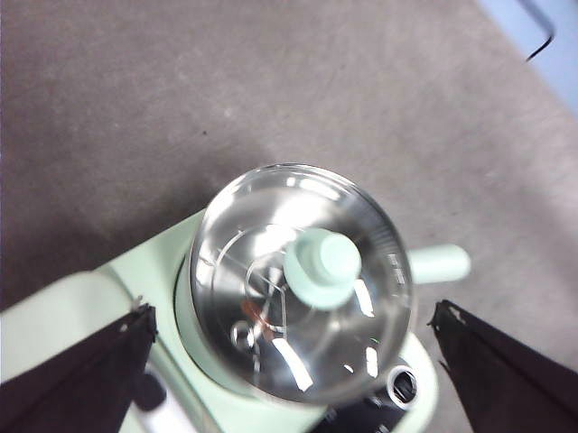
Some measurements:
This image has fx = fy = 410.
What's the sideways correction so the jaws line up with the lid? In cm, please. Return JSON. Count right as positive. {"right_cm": 0.3}
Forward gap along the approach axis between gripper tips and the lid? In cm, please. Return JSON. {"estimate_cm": 10.8}
